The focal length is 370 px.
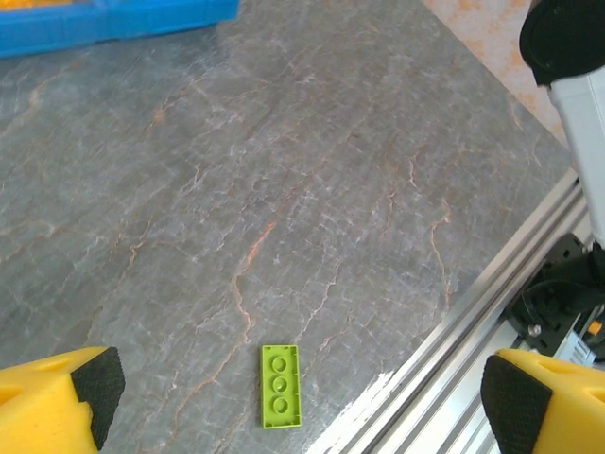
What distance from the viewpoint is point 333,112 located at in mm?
481

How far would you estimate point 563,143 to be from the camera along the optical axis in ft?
2.166

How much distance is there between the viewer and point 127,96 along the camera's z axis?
15.41 inches

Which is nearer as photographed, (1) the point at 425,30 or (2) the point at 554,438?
(2) the point at 554,438

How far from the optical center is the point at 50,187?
12.86 inches

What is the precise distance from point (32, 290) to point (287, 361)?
21.3 centimetres

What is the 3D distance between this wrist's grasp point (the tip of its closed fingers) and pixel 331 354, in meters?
0.269

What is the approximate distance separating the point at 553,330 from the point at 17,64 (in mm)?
648

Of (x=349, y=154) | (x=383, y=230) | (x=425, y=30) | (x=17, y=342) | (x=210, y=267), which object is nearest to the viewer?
(x=17, y=342)

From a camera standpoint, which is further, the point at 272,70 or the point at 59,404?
the point at 272,70

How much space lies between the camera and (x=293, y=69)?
491 mm

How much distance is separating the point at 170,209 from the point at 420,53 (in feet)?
1.601

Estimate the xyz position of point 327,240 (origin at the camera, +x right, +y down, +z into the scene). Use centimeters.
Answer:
(3.2, 1.4, 39.7)

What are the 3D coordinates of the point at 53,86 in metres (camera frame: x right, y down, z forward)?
(-0.245, -0.141, 0.368)

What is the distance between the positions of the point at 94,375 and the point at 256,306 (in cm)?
26.3

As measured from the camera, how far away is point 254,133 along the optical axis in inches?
16.76

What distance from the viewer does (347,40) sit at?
556 millimetres

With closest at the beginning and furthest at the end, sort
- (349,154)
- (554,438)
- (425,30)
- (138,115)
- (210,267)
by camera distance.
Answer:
1. (554,438)
2. (210,267)
3. (138,115)
4. (349,154)
5. (425,30)

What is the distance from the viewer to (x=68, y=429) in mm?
74

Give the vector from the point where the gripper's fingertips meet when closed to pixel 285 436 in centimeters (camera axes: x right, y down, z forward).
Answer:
(-1.2, 13.8, 21.2)

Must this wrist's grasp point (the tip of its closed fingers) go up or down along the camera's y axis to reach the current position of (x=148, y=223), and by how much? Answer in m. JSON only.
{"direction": "up", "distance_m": 0.039}

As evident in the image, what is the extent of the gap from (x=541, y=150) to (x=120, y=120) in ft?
2.035

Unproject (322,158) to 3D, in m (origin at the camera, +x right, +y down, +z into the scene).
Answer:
(0.030, -0.083, 0.443)

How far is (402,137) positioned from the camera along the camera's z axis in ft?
1.653

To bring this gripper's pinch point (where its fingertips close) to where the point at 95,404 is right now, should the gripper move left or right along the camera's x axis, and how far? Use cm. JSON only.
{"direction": "left", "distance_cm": 4.7}

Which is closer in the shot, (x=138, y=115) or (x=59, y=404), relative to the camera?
(x=59, y=404)

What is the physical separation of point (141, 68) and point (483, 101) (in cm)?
51.8
